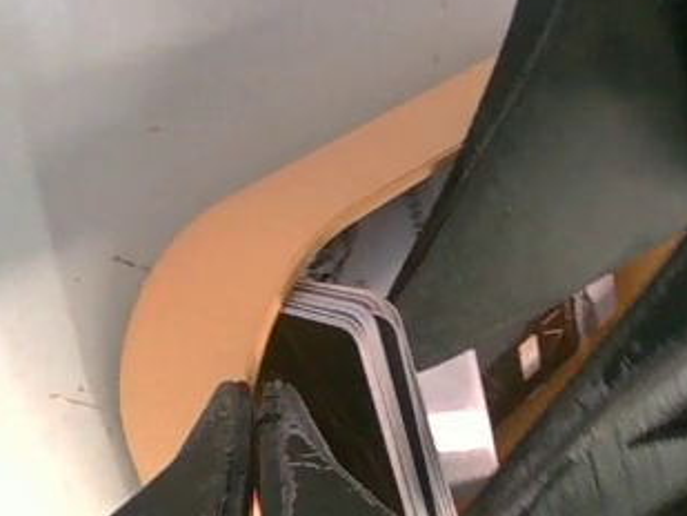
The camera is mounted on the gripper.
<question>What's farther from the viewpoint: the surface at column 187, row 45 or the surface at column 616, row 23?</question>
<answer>The surface at column 187, row 45.</answer>
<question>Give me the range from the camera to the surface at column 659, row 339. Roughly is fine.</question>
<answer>13 centimetres.</answer>
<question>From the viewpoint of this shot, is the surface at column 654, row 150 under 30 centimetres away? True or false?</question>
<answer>True.</answer>
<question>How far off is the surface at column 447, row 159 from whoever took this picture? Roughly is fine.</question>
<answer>18 centimetres.</answer>
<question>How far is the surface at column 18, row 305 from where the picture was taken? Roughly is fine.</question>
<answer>17 centimetres.</answer>
